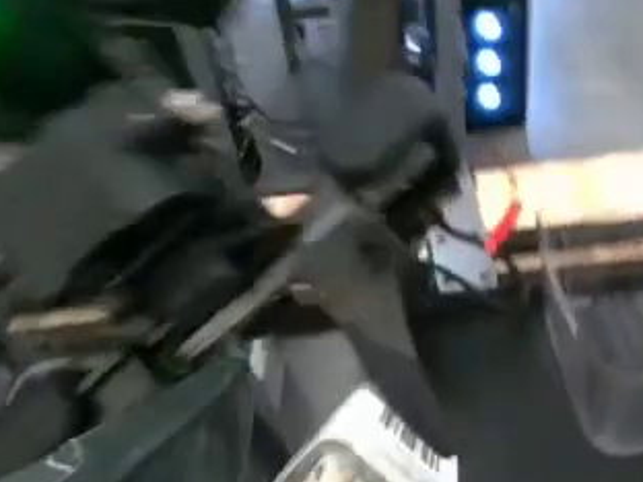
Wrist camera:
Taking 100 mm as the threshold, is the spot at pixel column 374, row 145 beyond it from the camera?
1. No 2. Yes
2.
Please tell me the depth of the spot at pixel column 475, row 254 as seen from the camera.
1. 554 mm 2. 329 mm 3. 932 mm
1.
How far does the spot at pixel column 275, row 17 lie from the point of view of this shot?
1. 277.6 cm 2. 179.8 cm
1.
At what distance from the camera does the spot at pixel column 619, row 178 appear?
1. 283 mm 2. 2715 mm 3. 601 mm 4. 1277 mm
3.
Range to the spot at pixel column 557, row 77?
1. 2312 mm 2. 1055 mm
1.
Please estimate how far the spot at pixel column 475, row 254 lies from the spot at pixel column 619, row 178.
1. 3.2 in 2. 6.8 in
2.
